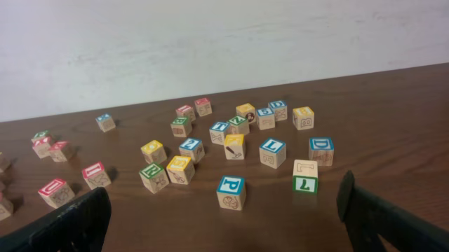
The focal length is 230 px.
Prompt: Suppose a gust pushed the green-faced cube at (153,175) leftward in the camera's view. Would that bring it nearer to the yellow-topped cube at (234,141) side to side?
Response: no

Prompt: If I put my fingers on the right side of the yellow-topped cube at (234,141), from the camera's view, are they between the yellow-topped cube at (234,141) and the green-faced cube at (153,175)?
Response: no

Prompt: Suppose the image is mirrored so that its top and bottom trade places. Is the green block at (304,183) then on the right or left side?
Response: right

